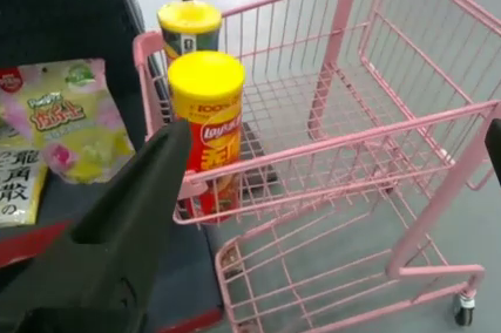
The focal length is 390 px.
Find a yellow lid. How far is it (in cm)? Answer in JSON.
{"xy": [189, 17], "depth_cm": 42.6}
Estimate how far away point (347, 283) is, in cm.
101.5
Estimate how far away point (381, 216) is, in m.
1.139
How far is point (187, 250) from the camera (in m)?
0.974
